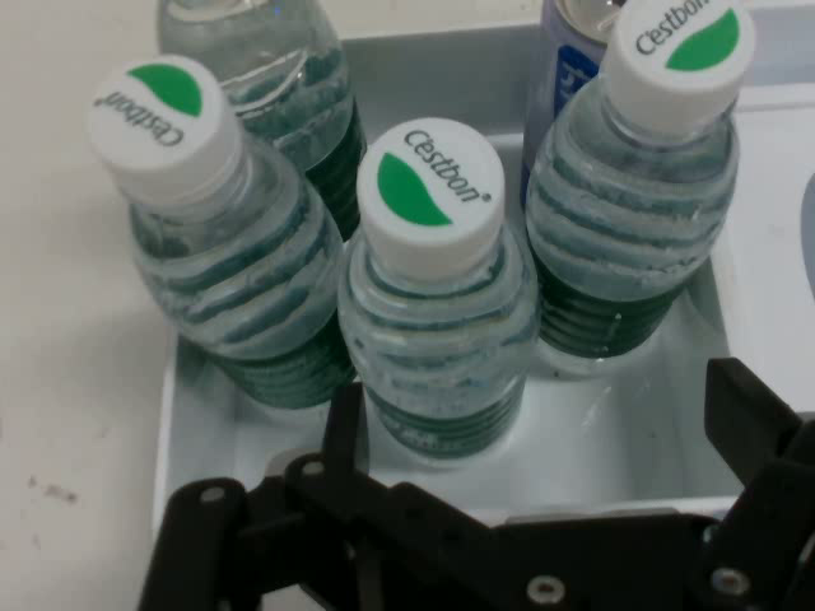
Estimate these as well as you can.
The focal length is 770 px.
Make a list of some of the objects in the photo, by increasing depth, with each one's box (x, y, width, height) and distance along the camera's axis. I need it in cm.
1. clear plastic water bottle: [339, 118, 201, 342]; 18.8 cm
2. clear plastic water bottle: [88, 56, 266, 353]; 20.3 cm
3. clear plastic water bottle: [526, 0, 229, 373]; 20.5 cm
4. clear plastic water bottle: [158, 0, 207, 239]; 23.4 cm
5. blue beverage can: [521, 0, 104, 207]; 25.2 cm
6. white plastic tray: [154, 0, 661, 526]; 32.7 cm

